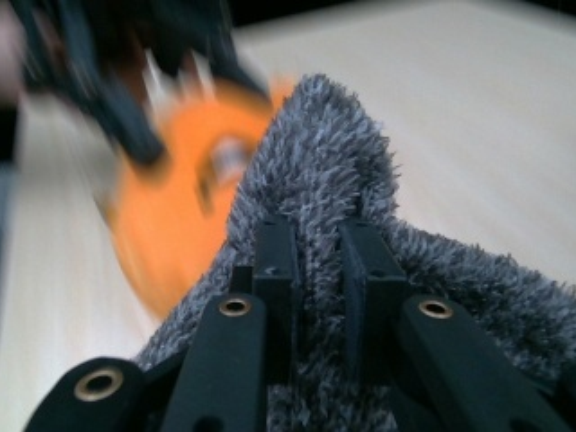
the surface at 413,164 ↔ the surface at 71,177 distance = 26.8cm.
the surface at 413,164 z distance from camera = 29.3cm.
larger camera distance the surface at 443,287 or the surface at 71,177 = The surface at 71,177.
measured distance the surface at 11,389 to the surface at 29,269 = 8.1cm.
